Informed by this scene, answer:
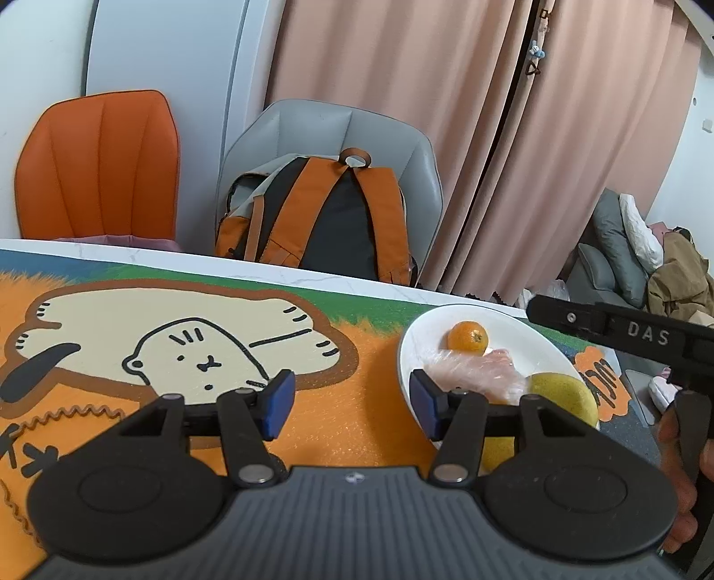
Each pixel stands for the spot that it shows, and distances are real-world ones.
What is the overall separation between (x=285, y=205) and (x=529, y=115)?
1.260 m

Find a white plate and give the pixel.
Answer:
(413, 353)

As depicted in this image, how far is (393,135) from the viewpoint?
0.661 m

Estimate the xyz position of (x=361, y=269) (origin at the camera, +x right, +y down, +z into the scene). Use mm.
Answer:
(13, -48, 570)

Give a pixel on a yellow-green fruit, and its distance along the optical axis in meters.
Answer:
(565, 395), 0.216 meters

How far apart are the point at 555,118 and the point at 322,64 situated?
106.6 centimetres

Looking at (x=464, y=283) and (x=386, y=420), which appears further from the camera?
(x=464, y=283)

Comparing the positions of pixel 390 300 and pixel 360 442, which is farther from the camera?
pixel 390 300

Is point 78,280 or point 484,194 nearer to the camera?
point 78,280

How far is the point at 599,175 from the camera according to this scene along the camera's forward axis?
1387 millimetres

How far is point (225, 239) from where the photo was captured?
566 millimetres

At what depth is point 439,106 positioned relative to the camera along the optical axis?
117.2 centimetres

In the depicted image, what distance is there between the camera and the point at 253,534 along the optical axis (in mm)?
43

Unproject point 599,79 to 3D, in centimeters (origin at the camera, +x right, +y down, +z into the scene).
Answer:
(121.4, -107.7, 102.1)

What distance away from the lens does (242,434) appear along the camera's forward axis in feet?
0.242

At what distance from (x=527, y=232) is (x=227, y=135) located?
4.940ft

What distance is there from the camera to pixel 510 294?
182.3 centimetres

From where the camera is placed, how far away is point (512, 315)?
0.413 metres

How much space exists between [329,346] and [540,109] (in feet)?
4.906
